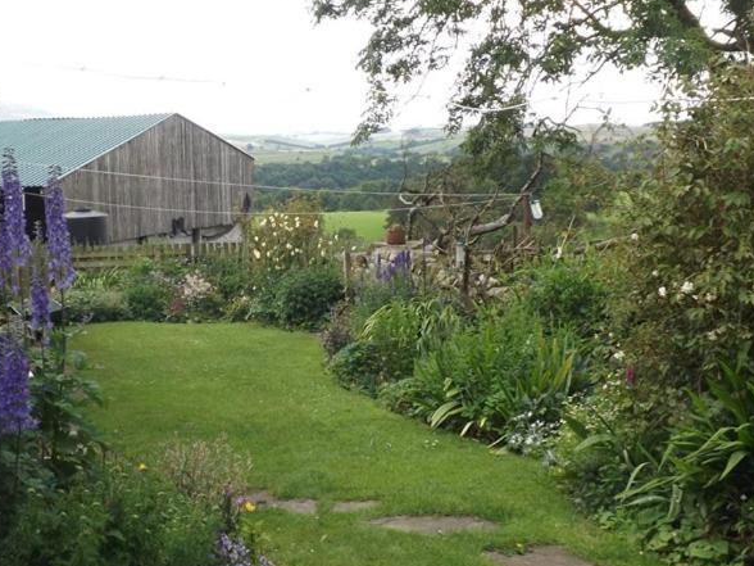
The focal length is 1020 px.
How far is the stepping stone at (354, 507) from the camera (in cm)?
638.5
